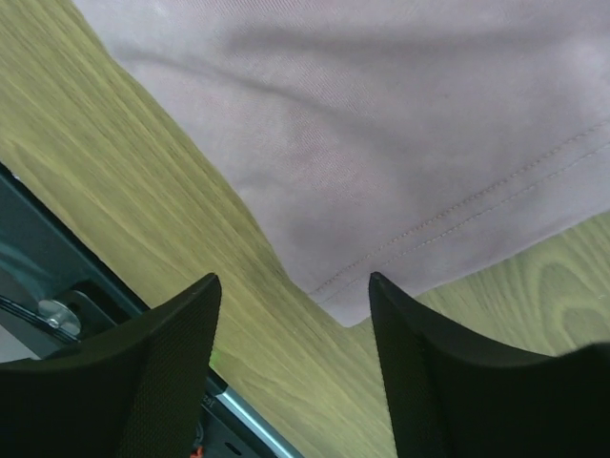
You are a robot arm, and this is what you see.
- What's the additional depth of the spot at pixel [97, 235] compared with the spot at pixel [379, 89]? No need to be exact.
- My estimate is 7 centimeters.
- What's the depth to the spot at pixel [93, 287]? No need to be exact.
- It's roughly 22 centimeters from the lens.
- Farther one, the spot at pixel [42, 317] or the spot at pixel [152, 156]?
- The spot at pixel [42, 317] lies farther out.
